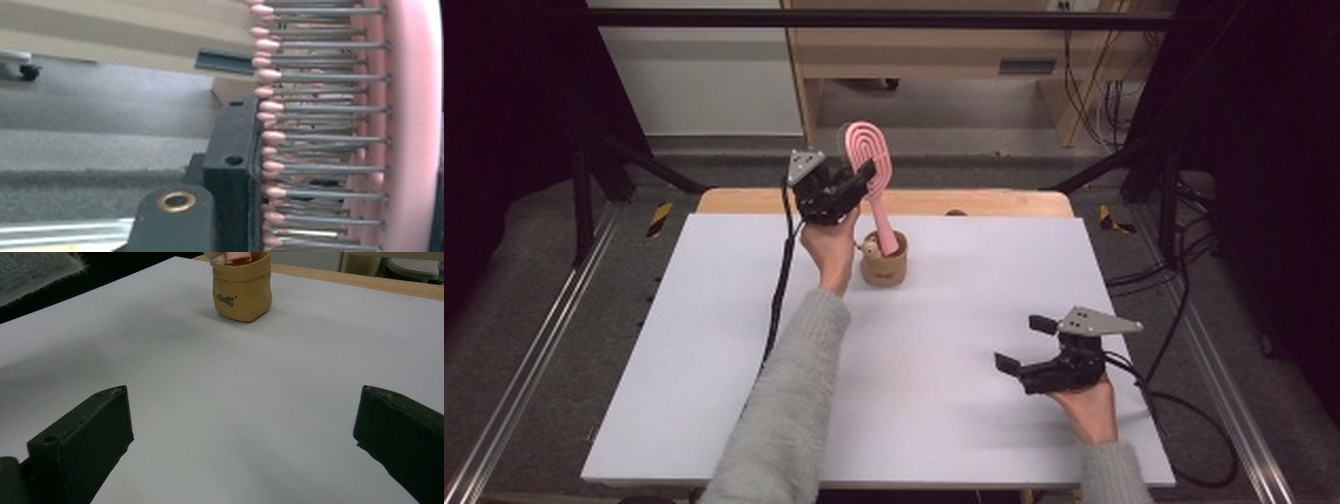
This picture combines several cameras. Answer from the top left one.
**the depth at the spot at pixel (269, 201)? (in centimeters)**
Depth: 9.1 centimeters.

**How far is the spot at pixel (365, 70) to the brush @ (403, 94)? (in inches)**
Around 0.4 inches, point to point.

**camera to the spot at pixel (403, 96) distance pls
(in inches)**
About 2.9 inches.

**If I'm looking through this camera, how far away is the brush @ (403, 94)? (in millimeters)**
It's 74 millimeters away.

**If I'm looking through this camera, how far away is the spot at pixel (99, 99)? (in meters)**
I'd say 1.764 meters.

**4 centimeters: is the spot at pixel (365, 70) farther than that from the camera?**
Yes.

